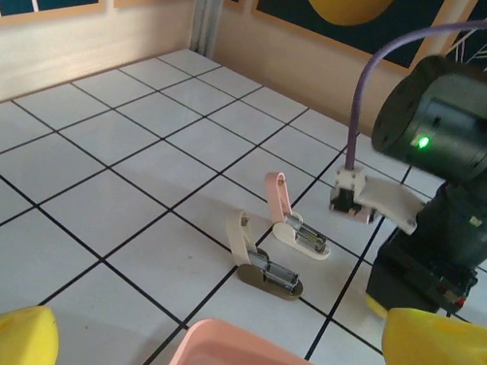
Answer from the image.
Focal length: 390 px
**Question:** What advance is still needed to bring the fingertips level with the pink-lidded stapler at (299, 233)?
**Answer:** Moving straight along its axis, the tool tip reaches the level of the pink-lidded stapler at (299, 233) after 11.2 in.

